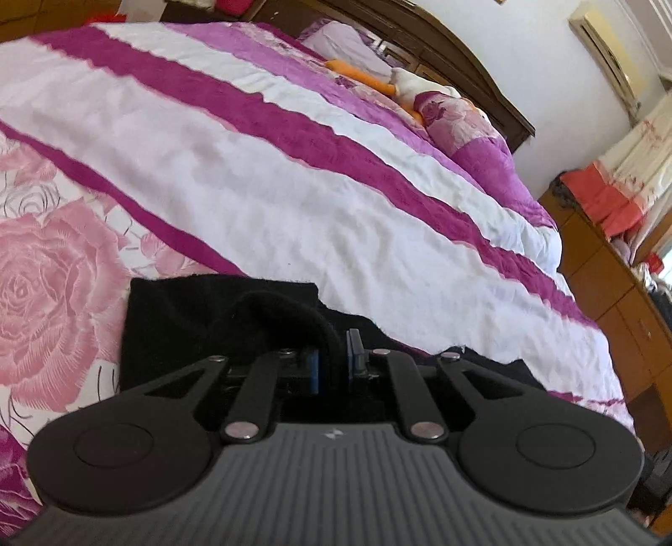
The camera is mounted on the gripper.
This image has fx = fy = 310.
Guess how far the bed seen at [261, 177] is from the lens.
10.8 inches
What is the depth value of the black garment seen at [189, 319]?
5.6 inches
In three-dimensional space, how far apart are the black garment seen at [189, 319] and the bed seen at [261, 177]?
6.6 inches
How far from the point at [602, 328] is the point at [163, 48]?
84.4 inches
From the camera, how far is the point at [116, 114]?
8.7 inches
Distance of the point at [423, 143] from the lens?
32.7 inches
Hey, which is nearer the camera, the point at [163, 48] or the point at [528, 129]?
the point at [163, 48]
Estimate, in the real 3D scene, the distance from the point at [528, 129] to the point at [561, 208].
24.6 inches
